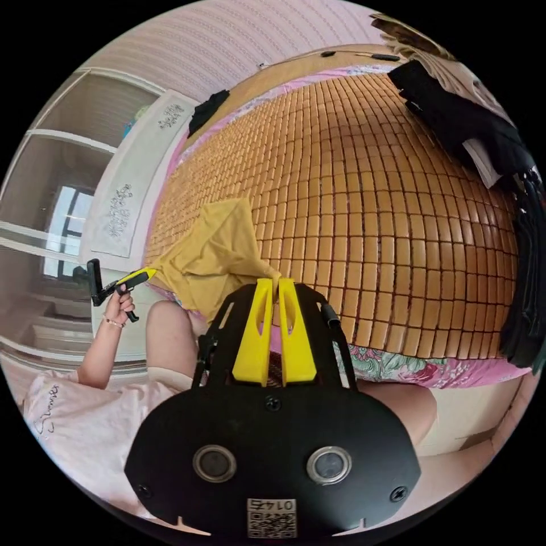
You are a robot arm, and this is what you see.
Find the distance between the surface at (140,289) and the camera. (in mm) Maybe 1160 mm.
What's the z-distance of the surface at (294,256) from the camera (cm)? I'd estimate 30.0 cm.
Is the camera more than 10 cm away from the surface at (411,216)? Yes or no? Yes
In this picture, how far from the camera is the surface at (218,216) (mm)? 440 mm.
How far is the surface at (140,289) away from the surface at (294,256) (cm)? Just about 153.5 cm.
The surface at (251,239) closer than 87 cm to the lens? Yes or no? Yes
